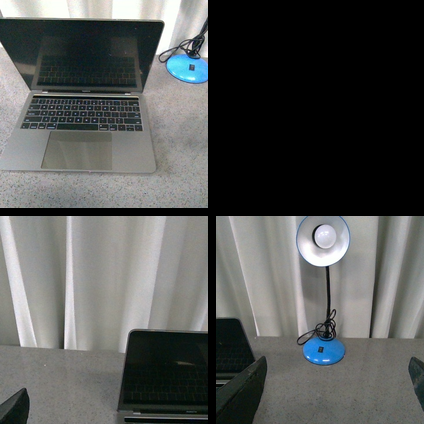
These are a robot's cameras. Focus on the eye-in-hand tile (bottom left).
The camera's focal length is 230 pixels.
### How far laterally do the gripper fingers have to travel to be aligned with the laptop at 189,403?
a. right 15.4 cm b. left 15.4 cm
a.

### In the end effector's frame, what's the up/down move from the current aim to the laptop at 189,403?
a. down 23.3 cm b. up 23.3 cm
a.

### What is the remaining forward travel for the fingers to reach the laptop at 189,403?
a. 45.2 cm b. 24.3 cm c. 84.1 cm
b.

